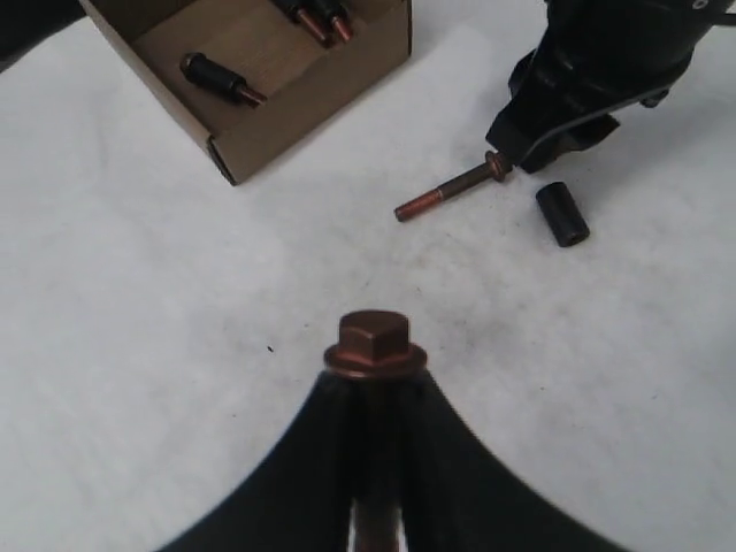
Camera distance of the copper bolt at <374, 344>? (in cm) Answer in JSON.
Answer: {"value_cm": 10.3}
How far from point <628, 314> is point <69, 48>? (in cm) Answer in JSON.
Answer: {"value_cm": 40.5}
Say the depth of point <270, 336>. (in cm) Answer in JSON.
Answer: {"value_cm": 31.3}
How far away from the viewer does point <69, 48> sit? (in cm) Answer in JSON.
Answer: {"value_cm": 40.6}
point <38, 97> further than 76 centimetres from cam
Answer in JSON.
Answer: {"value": false}
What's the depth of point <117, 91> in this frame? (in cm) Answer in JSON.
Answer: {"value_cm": 38.7}
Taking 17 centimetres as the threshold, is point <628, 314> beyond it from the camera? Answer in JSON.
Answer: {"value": true}
